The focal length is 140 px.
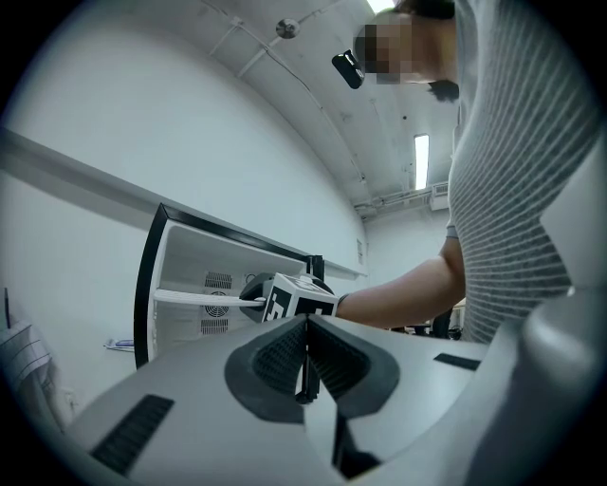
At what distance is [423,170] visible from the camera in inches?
68.92

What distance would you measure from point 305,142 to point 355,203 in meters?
1.977

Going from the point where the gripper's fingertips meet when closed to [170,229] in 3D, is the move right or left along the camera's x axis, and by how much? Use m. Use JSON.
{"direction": "left", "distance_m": 0.230}

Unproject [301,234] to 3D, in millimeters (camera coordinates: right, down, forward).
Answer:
(-24, -73, 1474)

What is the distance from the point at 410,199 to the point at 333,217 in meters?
2.511

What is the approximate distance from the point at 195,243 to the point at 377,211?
4.221 meters

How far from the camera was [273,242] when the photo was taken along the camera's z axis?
45.49 inches

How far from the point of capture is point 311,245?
1.607 meters

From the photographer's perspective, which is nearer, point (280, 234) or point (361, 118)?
point (280, 234)

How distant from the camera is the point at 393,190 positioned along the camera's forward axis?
2964mm

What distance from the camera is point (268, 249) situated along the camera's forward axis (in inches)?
13.81

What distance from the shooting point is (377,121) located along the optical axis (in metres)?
1.632

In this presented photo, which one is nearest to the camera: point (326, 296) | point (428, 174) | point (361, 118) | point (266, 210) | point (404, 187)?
point (326, 296)

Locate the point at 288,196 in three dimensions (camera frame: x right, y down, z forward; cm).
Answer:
(-14.6, -45.1, 139.2)

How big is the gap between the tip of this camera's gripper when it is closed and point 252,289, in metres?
0.177

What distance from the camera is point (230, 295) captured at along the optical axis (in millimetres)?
435

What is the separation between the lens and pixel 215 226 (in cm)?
25.3

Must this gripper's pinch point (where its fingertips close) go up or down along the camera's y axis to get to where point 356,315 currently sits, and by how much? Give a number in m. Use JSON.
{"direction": "down", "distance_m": 0.057}

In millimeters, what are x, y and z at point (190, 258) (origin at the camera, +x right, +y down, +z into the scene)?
(-331, 49, 354)

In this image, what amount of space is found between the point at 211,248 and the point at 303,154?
1.933 metres

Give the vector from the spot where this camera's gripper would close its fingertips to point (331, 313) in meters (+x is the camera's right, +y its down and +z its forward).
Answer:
(0.025, 0.031, 0.046)

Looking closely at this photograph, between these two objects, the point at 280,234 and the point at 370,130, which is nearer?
the point at 280,234

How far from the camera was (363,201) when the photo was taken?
3276 mm

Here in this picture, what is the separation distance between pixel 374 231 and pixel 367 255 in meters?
0.728

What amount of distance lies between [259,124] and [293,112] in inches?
27.33

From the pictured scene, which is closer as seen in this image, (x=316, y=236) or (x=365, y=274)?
(x=316, y=236)

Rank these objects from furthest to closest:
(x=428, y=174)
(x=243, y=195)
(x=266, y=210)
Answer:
(x=428, y=174) > (x=266, y=210) > (x=243, y=195)
